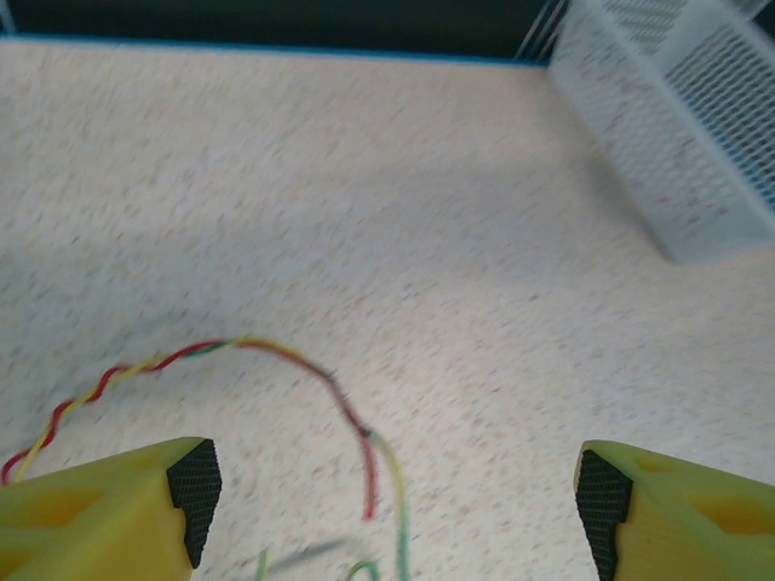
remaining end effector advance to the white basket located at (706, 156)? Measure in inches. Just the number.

12.7

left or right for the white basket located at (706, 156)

right

